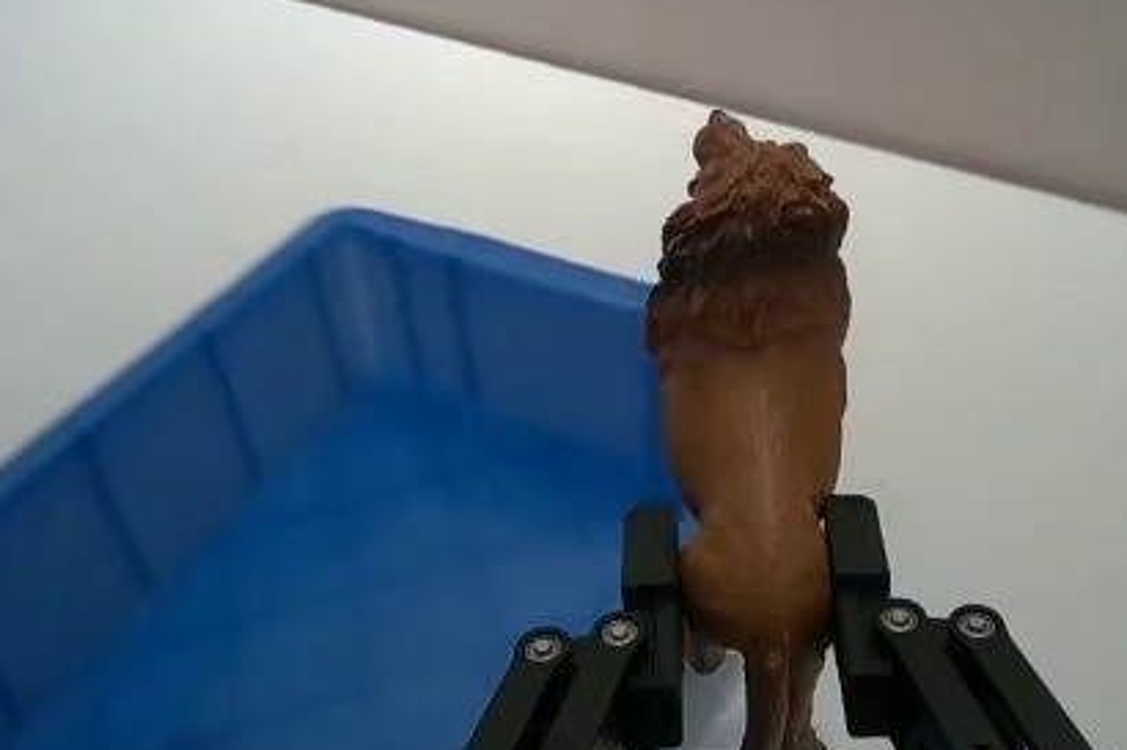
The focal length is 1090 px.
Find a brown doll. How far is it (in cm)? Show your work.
Pixel: (746, 311)
Edge pixels: (668, 431), (841, 437)
Size in pixels = sqrt((841 - 668)**2 + (437 - 431)**2) = 173 px
Physical size ~ 2.7 cm
Depth = focal length * physical size / size in pixels = 1090 * 2.7 / 173 = 17.0 cm
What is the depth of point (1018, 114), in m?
0.53
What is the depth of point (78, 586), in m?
0.30
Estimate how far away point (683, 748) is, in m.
0.29
